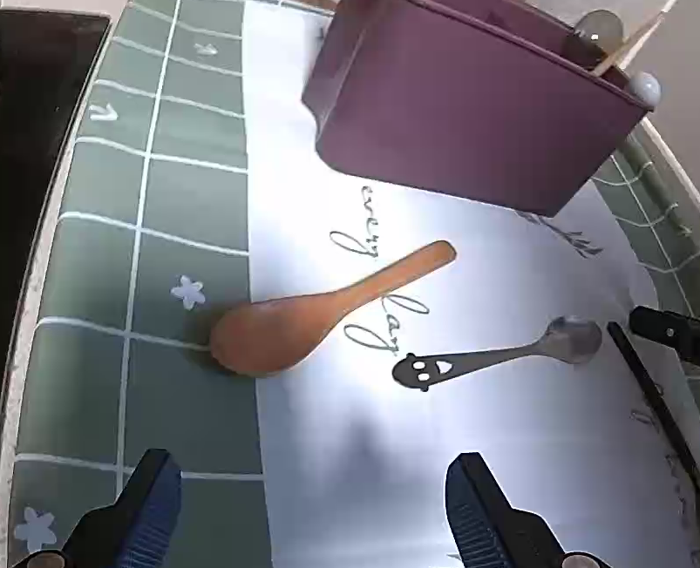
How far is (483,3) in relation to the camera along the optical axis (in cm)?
28.5

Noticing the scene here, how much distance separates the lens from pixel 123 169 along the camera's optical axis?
0.217 meters

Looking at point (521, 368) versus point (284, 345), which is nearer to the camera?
point (284, 345)

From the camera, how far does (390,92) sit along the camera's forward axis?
0.797 feet

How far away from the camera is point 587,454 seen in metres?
0.238

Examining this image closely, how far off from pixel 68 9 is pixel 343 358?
0.287 metres

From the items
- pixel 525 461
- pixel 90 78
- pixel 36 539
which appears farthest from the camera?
pixel 90 78

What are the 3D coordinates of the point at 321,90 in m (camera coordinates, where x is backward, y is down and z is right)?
(-0.290, -0.110, -0.015)

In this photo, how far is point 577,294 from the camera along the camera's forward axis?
30.9 cm

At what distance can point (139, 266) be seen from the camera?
194 mm

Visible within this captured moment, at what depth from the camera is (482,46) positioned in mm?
226

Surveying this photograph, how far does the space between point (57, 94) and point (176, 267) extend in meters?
0.124

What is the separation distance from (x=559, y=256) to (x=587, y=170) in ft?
0.194

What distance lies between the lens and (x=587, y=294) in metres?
0.315

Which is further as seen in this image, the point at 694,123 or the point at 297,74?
the point at 694,123

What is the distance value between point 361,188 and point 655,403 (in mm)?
215

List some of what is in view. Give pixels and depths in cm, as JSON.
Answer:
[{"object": "wooden spoon", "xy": [322, 310], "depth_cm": 21.6}, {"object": "black-handled spoon", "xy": [658, 410], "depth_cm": 27.9}]

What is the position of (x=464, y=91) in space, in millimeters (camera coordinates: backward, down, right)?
(-248, -94, 57)
